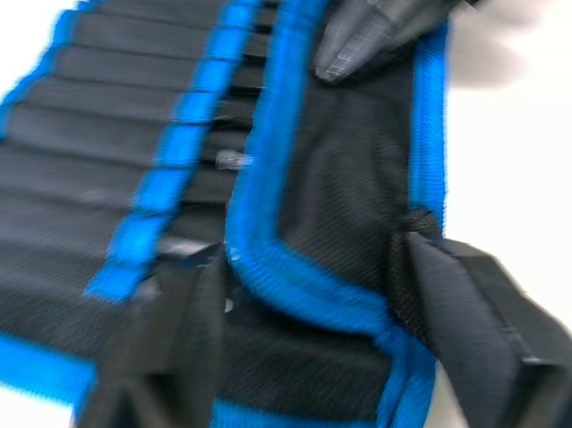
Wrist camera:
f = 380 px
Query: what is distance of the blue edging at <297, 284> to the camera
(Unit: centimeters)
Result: 8.5 centimeters.
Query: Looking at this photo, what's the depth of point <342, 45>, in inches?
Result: 5.1 inches.
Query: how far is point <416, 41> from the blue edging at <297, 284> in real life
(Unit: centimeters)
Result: 10.8 centimeters.
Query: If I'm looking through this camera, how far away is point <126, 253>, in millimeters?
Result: 90 millimeters.
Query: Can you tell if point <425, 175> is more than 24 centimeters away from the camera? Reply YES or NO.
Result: NO.
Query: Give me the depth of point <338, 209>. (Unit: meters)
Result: 0.096 meters.
